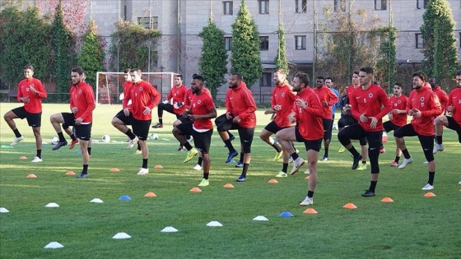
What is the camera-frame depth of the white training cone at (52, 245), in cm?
889.1
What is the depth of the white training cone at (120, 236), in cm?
940.6
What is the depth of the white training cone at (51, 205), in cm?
1186.7
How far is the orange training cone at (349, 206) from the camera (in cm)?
1175.0
